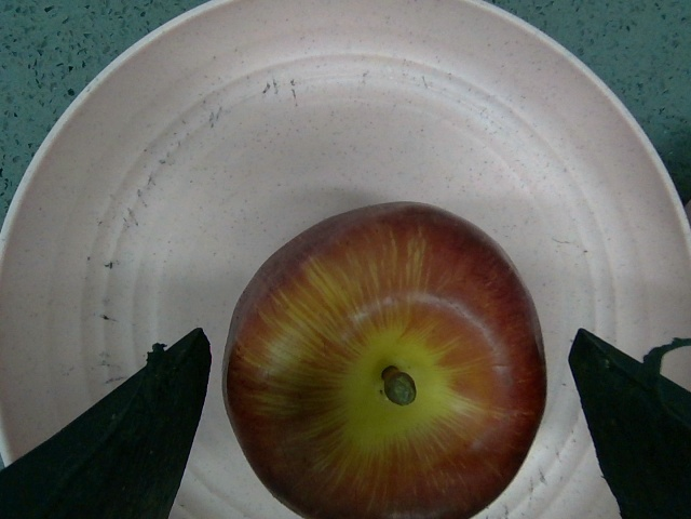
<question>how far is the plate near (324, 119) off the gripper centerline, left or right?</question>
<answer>1.7 centimetres to the left</answer>
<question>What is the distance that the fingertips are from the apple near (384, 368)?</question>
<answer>Roughly 1.9 centimetres</answer>
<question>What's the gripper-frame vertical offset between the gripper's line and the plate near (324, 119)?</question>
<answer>3.5 centimetres up</answer>
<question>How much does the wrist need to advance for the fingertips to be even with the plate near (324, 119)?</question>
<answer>Roughly 8.4 centimetres</answer>
